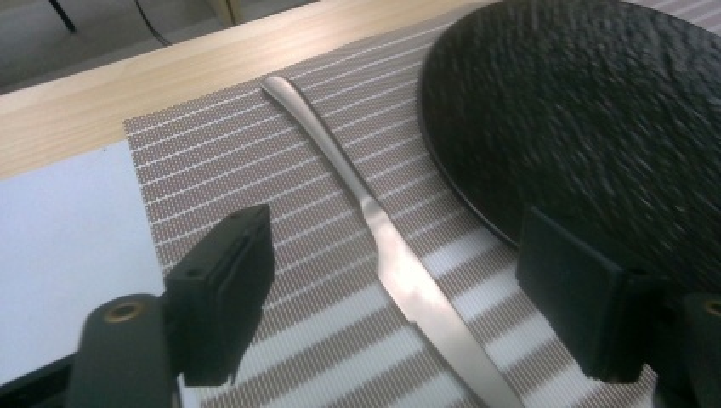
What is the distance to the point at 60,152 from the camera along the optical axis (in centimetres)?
22.2

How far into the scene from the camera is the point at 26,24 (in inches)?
47.35

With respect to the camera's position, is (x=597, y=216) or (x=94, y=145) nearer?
(x=597, y=216)

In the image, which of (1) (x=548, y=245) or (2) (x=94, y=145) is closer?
(1) (x=548, y=245)

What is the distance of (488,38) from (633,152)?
0.103 meters

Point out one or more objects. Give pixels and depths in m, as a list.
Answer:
- striped placemat (257, 170): 0.195 m
- knife (383, 238): 0.174 m
- black plate (597, 111): 0.207 m

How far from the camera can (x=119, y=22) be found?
1218 mm

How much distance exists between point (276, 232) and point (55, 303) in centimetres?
9.9

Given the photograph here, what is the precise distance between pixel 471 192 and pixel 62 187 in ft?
0.670

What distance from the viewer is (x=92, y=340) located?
0.056 m

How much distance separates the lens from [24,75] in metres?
1.098

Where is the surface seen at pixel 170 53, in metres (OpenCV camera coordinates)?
(-0.142, -0.113, 0.273)

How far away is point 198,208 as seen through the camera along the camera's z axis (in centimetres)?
18.3

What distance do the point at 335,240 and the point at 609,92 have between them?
18.2 cm

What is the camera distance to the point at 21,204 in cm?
18.3

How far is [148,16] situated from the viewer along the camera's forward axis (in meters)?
1.226

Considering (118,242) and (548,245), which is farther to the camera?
(118,242)

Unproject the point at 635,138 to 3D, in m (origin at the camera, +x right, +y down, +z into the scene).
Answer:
(0.148, -0.036, 0.198)
